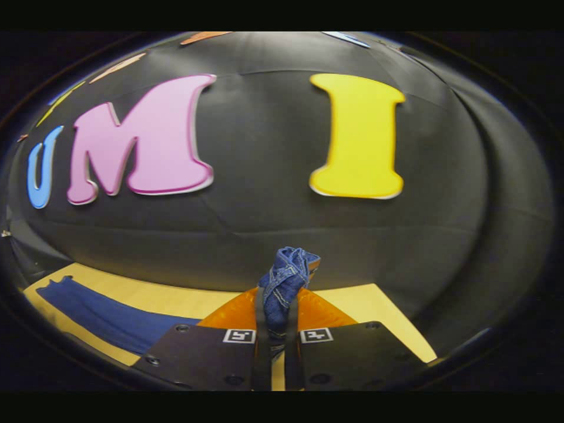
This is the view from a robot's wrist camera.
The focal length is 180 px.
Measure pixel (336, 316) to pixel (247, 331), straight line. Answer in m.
~0.054 m

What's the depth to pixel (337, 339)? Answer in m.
~0.056 m

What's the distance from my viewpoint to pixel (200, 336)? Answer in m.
~0.053 m

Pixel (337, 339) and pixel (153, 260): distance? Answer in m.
~0.756 m

